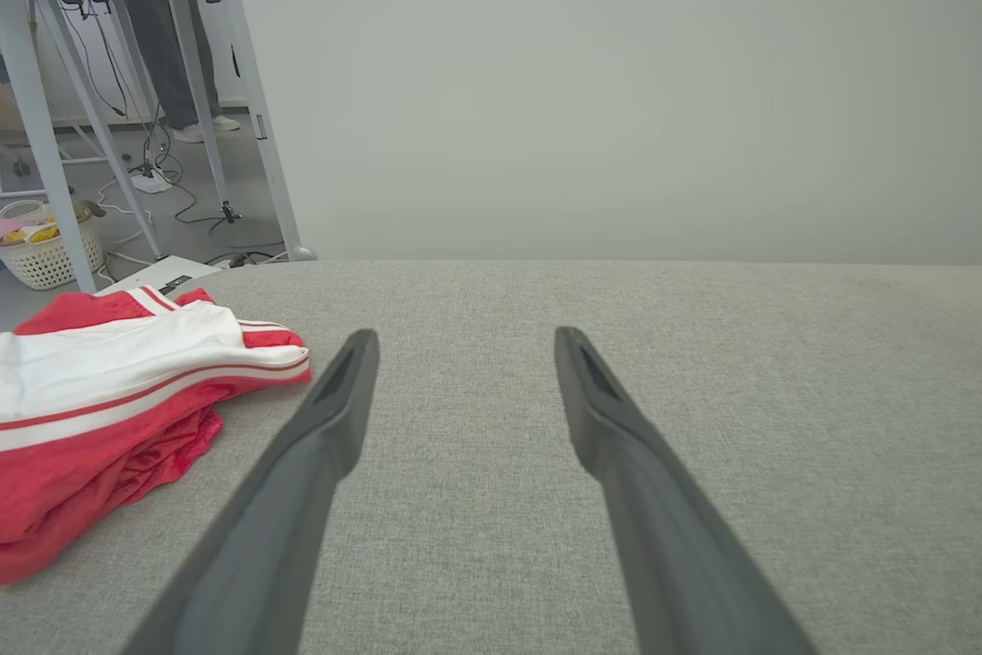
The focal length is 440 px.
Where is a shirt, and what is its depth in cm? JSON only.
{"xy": [112, 400], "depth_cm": 21.1}
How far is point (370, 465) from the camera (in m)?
0.24
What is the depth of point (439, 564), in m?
0.20
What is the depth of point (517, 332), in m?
0.33
